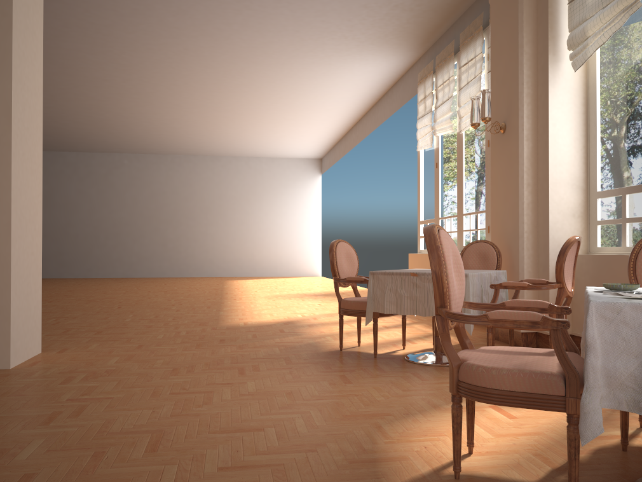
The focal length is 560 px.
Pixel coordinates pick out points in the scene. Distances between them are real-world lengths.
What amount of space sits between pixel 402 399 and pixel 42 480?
5.99 ft

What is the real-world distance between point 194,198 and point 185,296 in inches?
339

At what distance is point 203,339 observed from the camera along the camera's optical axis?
5.30 m

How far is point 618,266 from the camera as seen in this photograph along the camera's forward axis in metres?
4.12

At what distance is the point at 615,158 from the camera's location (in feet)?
14.4

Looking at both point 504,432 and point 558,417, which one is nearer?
point 504,432

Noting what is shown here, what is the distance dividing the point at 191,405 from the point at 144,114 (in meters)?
11.3

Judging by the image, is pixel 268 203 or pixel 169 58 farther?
pixel 268 203

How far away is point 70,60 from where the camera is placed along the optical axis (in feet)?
30.8

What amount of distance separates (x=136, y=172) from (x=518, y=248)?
1558cm

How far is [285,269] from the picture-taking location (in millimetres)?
18938

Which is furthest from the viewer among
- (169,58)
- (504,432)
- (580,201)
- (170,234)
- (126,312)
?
(170,234)

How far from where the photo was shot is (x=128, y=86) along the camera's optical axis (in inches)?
427

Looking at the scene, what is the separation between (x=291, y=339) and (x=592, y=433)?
3877 millimetres

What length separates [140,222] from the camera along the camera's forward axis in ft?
59.8

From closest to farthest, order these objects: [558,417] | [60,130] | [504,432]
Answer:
1. [504,432]
2. [558,417]
3. [60,130]

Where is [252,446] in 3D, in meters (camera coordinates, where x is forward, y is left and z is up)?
(2.36, 0.29, -0.87)

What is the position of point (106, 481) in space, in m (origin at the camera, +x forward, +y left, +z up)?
(2.00, 0.76, -0.86)

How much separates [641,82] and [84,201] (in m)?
17.0

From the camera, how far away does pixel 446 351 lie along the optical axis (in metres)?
2.03

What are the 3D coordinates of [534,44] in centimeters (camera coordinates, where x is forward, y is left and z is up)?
(487, -184, 169)

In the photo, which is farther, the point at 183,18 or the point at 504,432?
the point at 183,18

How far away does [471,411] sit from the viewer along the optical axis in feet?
7.45
